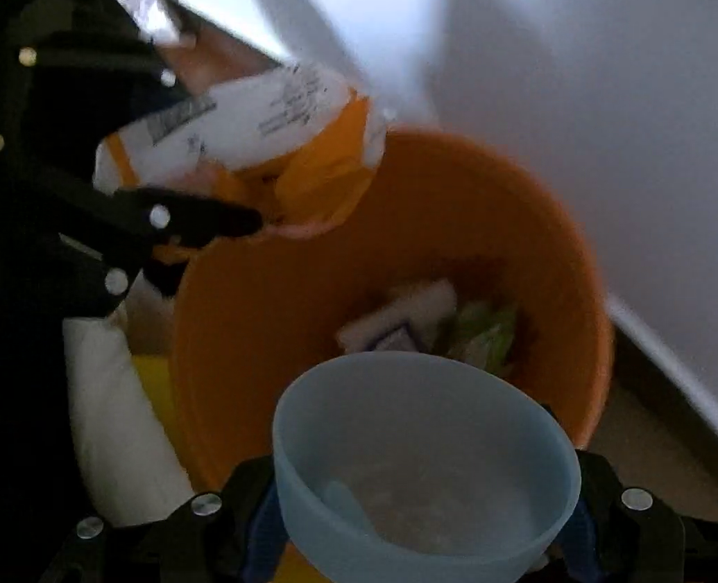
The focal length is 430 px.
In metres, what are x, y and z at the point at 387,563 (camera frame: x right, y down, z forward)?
(0.004, 0.049, 0.066)

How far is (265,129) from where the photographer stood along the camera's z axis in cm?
14.3

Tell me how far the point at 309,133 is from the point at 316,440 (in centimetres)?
10.2

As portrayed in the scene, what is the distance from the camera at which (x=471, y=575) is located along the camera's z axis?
0.064 m

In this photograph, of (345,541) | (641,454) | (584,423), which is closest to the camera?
(345,541)

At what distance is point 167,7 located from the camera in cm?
67.1

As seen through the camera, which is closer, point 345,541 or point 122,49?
point 345,541

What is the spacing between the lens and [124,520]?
0.578ft

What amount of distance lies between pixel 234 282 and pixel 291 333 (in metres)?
0.087

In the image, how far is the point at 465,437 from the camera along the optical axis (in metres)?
0.107

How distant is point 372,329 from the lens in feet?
1.286

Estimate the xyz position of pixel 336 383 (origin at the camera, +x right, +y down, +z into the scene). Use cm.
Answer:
(-0.6, 2.3, 10.5)

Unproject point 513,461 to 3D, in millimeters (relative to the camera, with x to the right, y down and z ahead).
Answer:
(39, 44, 99)

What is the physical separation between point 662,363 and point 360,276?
29.2 centimetres

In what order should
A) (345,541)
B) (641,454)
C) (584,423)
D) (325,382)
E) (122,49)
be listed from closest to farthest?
(345,541) < (325,382) < (122,49) < (584,423) < (641,454)

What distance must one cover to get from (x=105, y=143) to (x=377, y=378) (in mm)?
135

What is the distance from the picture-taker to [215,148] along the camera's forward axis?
140mm

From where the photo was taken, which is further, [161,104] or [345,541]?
[161,104]

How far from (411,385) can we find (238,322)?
20.0cm

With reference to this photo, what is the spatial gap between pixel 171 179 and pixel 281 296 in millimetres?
194

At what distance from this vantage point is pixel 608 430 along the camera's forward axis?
1.206 feet

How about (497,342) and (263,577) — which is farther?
(497,342)

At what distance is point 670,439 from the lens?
1.111 feet
